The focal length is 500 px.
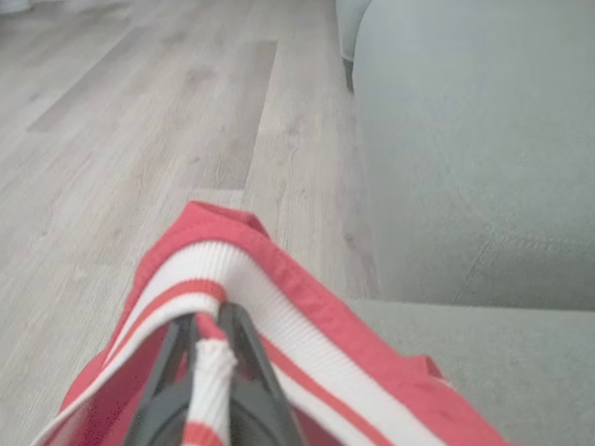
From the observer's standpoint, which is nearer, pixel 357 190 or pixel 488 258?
pixel 488 258

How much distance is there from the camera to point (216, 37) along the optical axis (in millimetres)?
2264

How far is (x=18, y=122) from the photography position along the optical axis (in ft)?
4.991

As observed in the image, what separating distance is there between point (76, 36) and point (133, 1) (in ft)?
2.369

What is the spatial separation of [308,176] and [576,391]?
1.000m

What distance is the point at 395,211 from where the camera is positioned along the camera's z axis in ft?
2.283

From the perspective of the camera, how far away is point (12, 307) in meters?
0.834

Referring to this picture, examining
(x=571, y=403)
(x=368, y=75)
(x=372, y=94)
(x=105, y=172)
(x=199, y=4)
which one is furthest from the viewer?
(x=199, y=4)

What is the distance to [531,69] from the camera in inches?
30.82

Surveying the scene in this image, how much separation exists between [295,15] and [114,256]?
1960 millimetres

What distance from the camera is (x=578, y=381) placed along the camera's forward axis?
31.1 centimetres

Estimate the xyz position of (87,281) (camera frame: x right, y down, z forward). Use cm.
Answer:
(-40.6, 11.1, 90.5)

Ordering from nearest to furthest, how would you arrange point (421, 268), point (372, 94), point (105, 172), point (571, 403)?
point (571, 403) → point (421, 268) → point (372, 94) → point (105, 172)

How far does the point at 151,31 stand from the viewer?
7.774 feet

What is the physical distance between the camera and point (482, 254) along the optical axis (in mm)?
518

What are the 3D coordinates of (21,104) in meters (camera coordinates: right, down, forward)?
(-0.959, -0.424, 1.638)

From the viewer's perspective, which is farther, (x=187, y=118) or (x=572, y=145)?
(x=187, y=118)

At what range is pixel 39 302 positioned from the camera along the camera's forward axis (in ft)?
2.791

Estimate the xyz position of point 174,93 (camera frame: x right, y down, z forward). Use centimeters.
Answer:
(-42.6, -44.9, 171.4)

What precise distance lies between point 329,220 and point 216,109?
2.291ft

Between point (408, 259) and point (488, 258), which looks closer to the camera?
point (488, 258)

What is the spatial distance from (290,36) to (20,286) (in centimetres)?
174.5

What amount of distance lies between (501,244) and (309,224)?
2.006 ft
